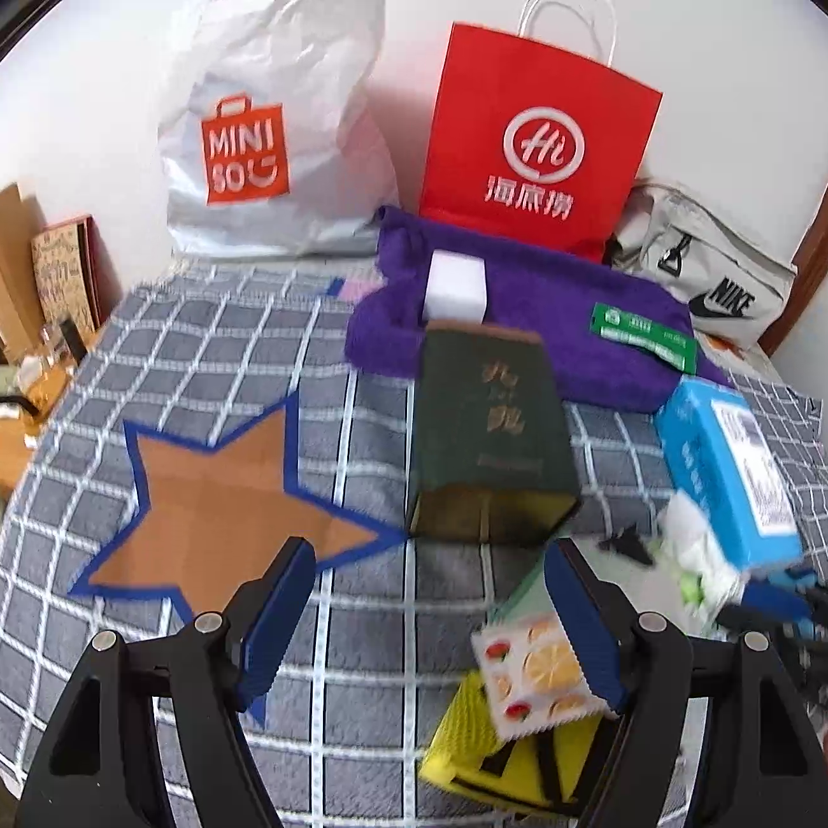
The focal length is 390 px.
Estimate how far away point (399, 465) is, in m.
0.23
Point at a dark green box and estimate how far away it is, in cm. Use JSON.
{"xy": [488, 440], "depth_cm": 17.9}
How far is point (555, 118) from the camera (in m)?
0.27
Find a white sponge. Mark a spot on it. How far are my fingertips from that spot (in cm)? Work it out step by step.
Where the fingertips would meet: at (429, 544), depth ~ 13.1 cm
White sponge: at (456, 290), depth ~ 30.0 cm
Ahead = object depth - fingertip depth = 30.0 - 13.1 = 16.9 cm
Right of the fingertips ~ 2.2 cm
Down from the fingertips ~ -15.8 cm
Straight-line distance = sqrt(ahead**2 + right**2 + down**2) = sqrt(16.9**2 + 2.2**2 + (-15.8)**2) = 23.2 cm
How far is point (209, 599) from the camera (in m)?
0.17
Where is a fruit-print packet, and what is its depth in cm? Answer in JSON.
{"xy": [535, 669], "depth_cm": 14.6}
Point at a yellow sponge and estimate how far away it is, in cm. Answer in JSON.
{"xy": [475, 746], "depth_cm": 12.9}
